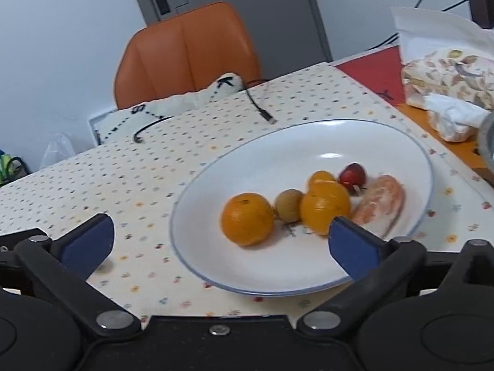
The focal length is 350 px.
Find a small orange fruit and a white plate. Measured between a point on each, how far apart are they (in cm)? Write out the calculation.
Small orange fruit: at (247, 217), depth ≈ 25.7 cm
White plate: at (294, 262), depth ≈ 23.8 cm
Offset across the image ≈ 4.5 cm
Depth offset = 25.7 - 23.8 = 1.9 cm
Total distance = sqrt(offset across the image^2 + depth offset^2) = sqrt(4.5^2 + 1.9^2) = 4.9 cm
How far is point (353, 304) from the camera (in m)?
0.061
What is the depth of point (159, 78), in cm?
108.3
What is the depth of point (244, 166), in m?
0.345
